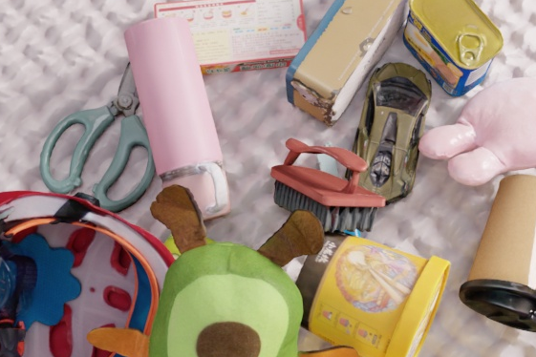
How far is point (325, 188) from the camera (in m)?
0.789
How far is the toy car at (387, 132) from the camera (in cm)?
88.6
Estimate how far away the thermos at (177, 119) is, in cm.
84.5
